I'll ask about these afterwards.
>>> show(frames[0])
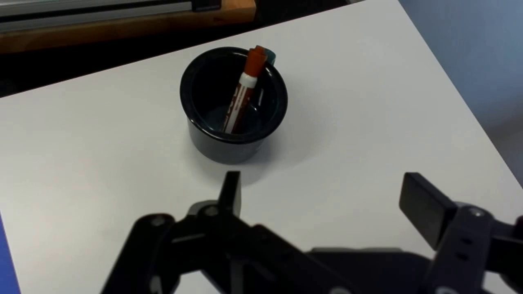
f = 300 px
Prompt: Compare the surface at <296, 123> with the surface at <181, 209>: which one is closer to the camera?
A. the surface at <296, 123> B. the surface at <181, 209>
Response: B

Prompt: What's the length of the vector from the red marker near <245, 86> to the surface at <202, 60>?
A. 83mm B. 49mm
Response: B

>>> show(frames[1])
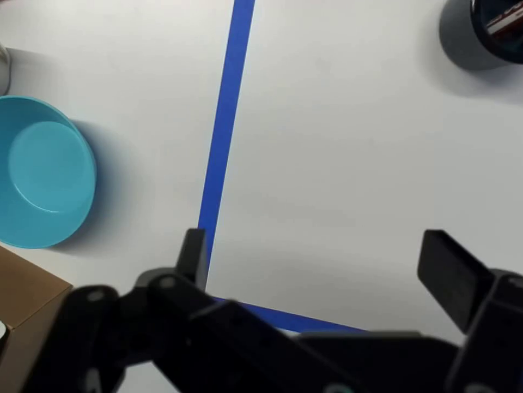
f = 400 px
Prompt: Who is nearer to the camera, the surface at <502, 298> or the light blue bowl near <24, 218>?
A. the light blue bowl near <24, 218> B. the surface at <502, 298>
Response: B

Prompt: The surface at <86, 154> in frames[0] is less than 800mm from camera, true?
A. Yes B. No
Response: A

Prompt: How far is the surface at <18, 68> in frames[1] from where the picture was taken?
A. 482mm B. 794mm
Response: A

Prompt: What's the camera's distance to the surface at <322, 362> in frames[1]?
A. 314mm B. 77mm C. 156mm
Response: B

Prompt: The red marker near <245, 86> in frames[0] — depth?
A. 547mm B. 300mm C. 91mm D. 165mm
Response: B

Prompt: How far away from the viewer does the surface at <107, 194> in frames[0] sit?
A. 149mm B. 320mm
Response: B

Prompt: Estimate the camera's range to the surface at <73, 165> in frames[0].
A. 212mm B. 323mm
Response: B

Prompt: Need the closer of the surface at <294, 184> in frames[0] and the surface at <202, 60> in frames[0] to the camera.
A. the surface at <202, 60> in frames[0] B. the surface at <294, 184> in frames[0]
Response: A

